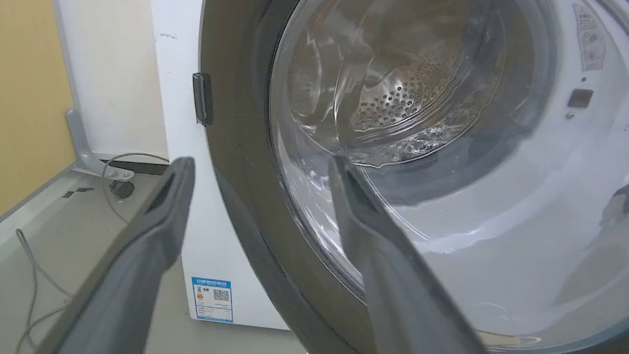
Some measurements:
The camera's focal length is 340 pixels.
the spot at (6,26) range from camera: 66.5 centimetres.
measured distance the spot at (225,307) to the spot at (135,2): 80.1 centimetres.
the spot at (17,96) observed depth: 72.9 centimetres.
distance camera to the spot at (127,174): 98.8 centimetres.
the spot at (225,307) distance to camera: 60.7 centimetres.
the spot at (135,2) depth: 81.6 centimetres.
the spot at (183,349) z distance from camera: 61.0 centimetres.
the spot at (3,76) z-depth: 68.1 centimetres.
